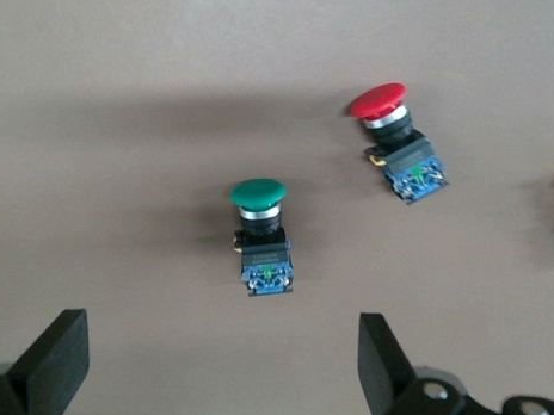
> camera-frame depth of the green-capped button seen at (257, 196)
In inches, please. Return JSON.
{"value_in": 12.6}
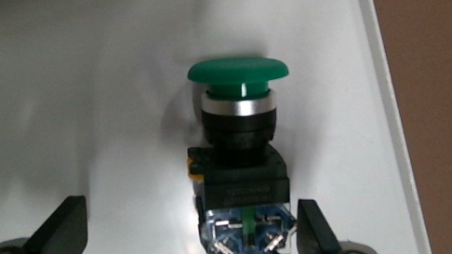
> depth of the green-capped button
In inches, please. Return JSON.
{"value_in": 5.2}
